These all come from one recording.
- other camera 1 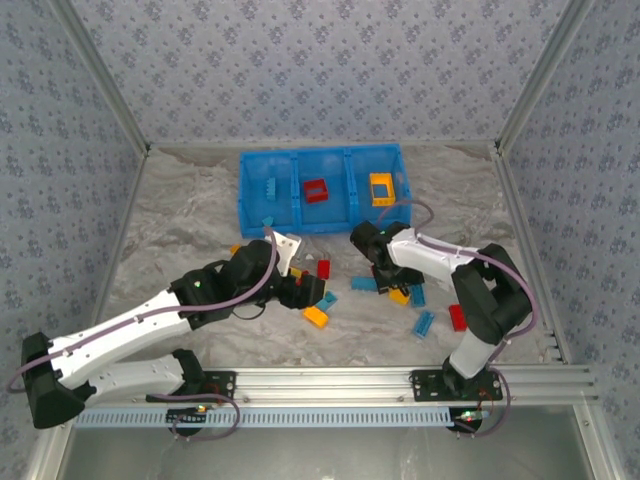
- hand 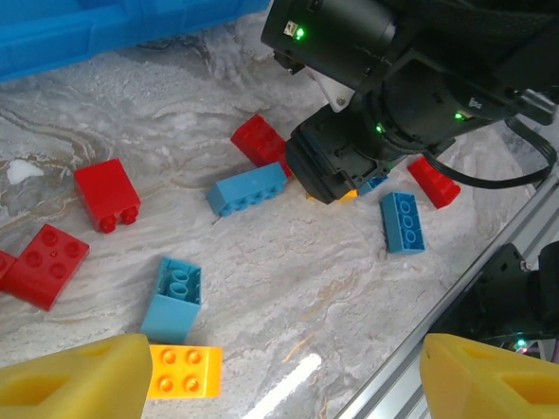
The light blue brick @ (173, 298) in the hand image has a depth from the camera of 24.5 centimetres.
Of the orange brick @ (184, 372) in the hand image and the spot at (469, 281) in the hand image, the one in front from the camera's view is the orange brick @ (184, 372) in the hand image.
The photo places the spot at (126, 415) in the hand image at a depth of 8.0 centimetres.
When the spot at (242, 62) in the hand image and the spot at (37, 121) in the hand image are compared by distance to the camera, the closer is the spot at (37, 121) in the hand image.
